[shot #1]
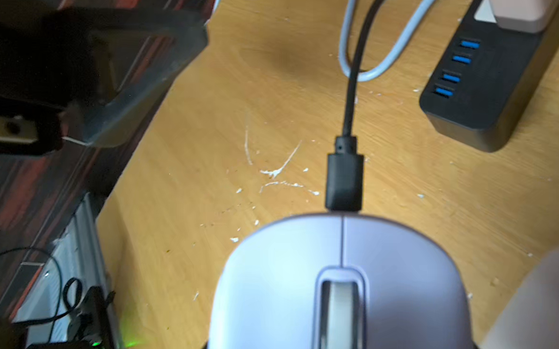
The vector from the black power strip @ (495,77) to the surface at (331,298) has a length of 15.4 cm.
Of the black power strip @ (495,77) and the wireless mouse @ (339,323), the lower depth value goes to the wireless mouse.
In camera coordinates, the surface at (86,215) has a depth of 61.5 cm.
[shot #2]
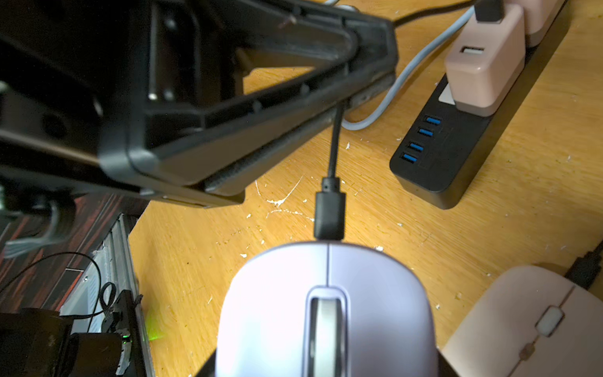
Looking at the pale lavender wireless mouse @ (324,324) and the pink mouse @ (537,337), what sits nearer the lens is the pale lavender wireless mouse.
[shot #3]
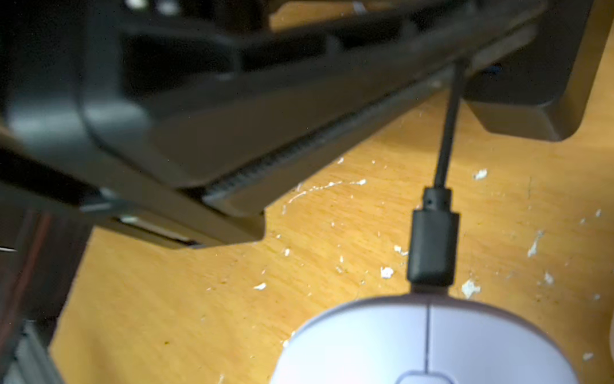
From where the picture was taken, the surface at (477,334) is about 6.0 cm away.
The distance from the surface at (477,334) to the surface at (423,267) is 1.9 cm.
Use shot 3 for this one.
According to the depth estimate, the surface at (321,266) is 23.8 cm from the camera.
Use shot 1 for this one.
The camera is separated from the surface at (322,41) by 30.9 cm.
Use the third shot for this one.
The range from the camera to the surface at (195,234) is 9.8 cm.
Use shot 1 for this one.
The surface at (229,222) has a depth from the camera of 33.1 cm.
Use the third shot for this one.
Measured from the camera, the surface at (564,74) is 12.8 cm away.
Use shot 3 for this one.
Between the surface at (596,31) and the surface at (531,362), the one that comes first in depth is the surface at (531,362).
